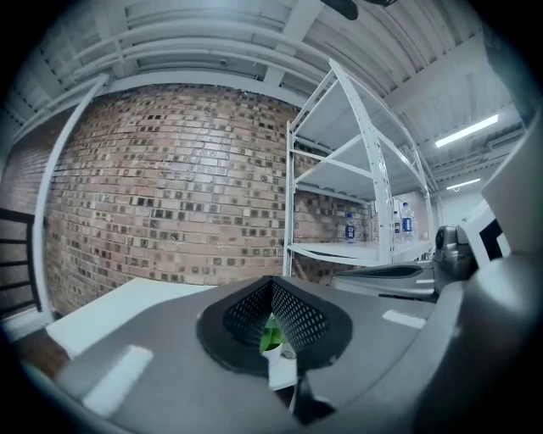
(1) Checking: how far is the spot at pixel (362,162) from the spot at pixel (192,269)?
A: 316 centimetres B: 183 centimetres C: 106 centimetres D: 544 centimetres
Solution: C
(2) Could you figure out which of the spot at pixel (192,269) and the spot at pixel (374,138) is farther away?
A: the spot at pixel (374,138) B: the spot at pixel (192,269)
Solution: B
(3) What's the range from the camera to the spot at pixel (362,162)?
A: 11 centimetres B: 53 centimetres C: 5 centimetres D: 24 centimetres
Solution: B
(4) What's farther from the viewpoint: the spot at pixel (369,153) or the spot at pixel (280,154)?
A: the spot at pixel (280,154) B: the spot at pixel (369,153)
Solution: A
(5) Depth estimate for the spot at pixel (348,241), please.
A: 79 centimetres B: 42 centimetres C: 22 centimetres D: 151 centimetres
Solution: A
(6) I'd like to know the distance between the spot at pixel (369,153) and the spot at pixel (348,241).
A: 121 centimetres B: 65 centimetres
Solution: B
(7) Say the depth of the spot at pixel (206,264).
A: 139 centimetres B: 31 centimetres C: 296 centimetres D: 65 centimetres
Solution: D
